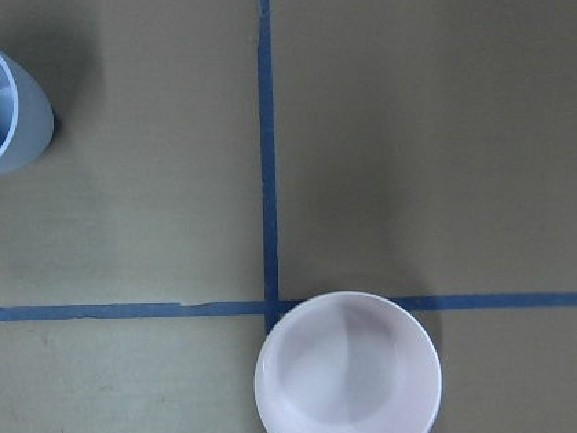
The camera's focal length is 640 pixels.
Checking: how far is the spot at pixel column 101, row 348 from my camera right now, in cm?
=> Somewhere near 43.8 centimeters.
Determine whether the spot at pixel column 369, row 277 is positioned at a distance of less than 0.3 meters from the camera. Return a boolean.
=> False
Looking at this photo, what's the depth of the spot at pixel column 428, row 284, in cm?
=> Roughly 45.2 centimeters from the viewpoint.
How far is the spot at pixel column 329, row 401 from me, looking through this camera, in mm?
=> Maybe 449 millimeters.
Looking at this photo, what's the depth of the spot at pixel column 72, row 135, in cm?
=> 43.0 centimeters.
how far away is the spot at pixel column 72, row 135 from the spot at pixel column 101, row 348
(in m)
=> Somewhere around 0.149 meters.
